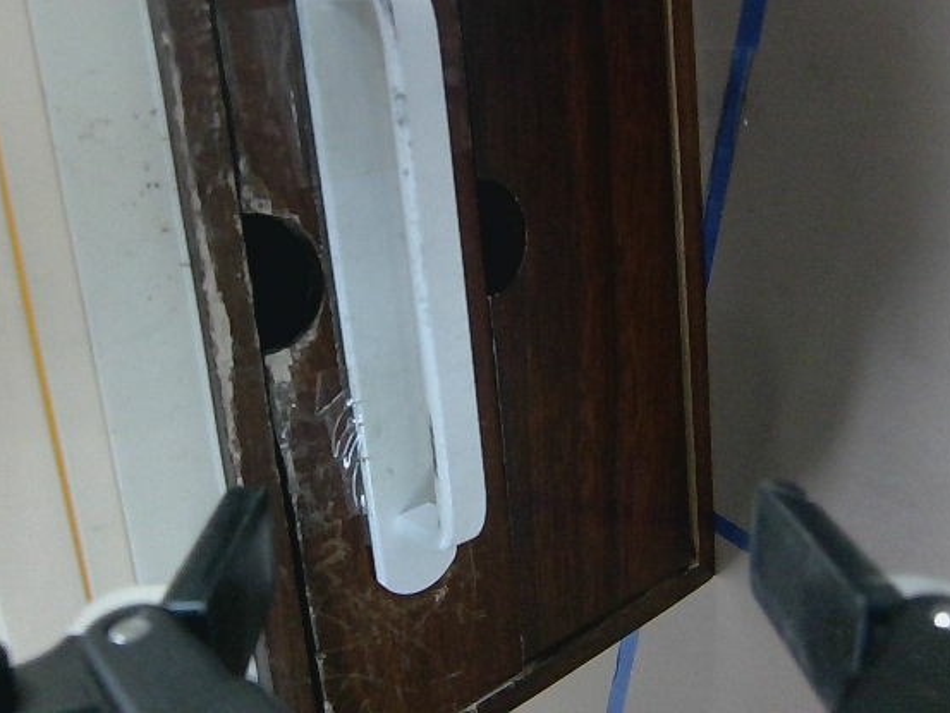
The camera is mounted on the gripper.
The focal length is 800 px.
**How far left or right, up or down, and forward or back must the fingertips move to reach the handle at pixel (363, 9)?
A) 0.037 m to the left, 0.102 m up and 0.077 m forward
B) 0.037 m to the left, 0.102 m down and 0.077 m forward
C) 0.037 m to the right, 0.102 m down and 0.077 m forward
D) 0.037 m to the right, 0.102 m up and 0.077 m forward**
A

